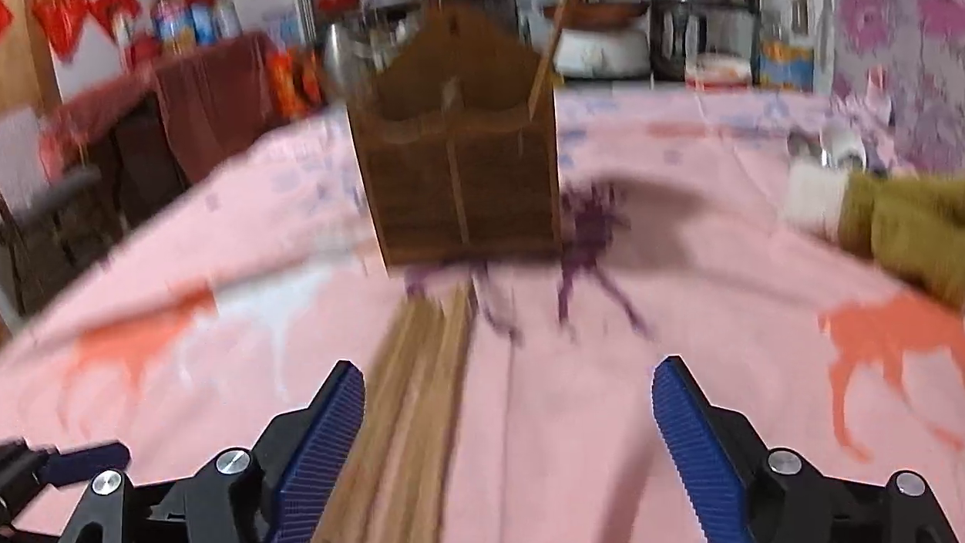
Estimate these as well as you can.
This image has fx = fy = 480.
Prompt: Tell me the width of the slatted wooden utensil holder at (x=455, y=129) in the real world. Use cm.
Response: 14.3 cm.

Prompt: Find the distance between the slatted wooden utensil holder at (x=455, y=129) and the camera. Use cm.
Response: 31.5 cm.

